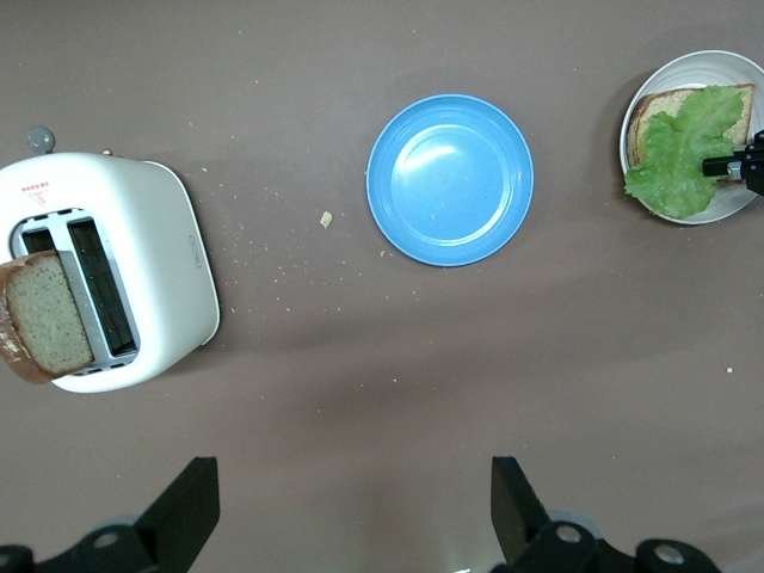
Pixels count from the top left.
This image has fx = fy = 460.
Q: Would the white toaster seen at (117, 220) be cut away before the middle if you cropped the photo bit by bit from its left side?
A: yes
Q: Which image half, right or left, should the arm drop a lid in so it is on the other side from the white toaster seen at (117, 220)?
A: right
